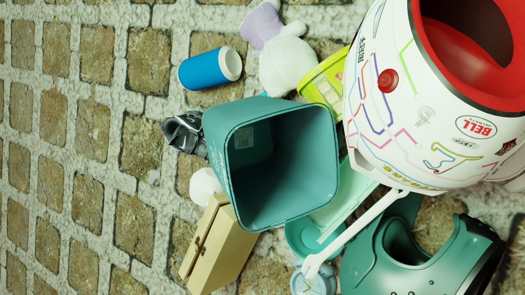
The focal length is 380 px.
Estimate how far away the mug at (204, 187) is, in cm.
87.7
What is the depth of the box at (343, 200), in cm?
68.2
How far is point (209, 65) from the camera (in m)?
0.834
